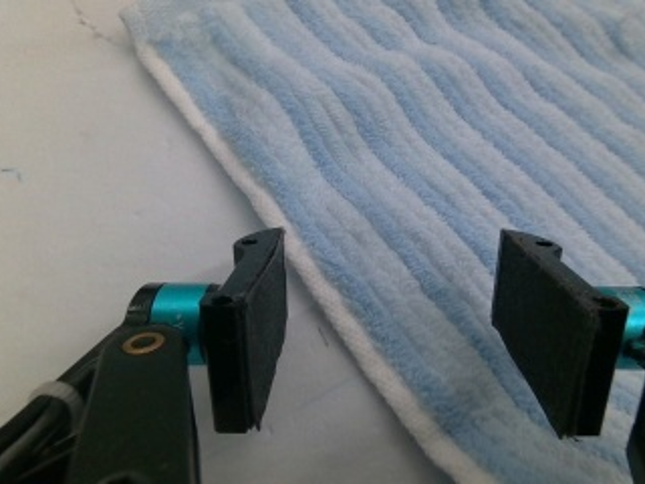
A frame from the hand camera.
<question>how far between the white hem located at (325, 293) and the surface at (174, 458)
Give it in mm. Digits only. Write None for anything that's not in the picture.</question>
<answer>69</answer>
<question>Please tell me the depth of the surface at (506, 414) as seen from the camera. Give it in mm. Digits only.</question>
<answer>102</answer>
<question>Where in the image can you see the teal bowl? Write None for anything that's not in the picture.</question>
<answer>None</answer>
